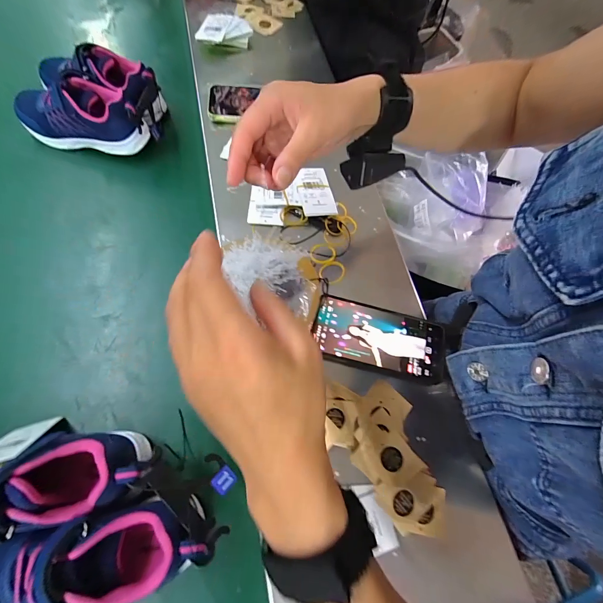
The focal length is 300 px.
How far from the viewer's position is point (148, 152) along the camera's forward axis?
0.48m

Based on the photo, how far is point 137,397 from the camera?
345 mm

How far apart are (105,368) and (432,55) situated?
1.47 metres

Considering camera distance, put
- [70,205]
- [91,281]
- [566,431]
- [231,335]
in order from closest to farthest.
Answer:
[231,335]
[566,431]
[91,281]
[70,205]

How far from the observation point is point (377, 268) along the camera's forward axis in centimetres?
50.1

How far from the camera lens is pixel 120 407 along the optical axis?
338 millimetres

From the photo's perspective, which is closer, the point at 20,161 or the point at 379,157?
the point at 379,157

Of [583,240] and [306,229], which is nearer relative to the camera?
[583,240]

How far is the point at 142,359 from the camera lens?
363 millimetres

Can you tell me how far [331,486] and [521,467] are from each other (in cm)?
16.6

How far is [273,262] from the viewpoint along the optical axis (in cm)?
25.1

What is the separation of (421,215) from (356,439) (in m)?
0.43

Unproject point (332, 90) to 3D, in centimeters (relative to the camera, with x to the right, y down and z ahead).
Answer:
(2.5, -16.9, 24.3)

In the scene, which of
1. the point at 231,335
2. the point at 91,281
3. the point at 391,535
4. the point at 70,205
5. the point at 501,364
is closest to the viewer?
the point at 231,335

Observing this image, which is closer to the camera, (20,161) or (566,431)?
(566,431)

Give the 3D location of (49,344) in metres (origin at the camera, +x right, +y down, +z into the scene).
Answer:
(-0.301, 0.051, 0.363)

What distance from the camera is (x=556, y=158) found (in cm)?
19.9

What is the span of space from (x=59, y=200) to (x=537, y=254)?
0.57 metres

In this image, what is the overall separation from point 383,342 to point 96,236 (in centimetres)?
40.9

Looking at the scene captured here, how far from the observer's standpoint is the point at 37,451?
26.2 centimetres

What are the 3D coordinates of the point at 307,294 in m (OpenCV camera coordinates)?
(0.006, -0.006, 0.264)

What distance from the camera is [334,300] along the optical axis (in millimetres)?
369

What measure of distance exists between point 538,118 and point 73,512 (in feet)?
1.77
